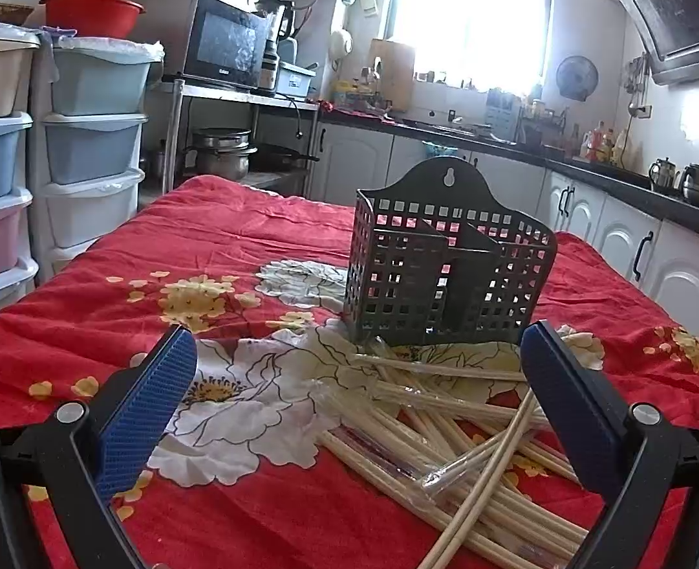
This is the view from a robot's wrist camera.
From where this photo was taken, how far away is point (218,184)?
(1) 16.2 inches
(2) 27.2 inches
(2) 27.2 inches
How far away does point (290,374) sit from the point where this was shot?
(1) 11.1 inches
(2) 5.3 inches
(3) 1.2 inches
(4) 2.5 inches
(1) 11.1 inches
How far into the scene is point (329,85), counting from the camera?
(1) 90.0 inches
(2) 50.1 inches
(1) 90.0 inches
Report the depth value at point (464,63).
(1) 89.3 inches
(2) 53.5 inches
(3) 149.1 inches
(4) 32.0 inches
(1) 89.3 inches
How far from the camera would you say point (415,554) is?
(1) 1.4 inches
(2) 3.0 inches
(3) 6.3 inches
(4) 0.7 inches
(3) 6.3 inches
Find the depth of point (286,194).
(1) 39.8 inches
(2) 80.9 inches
(2) 80.9 inches
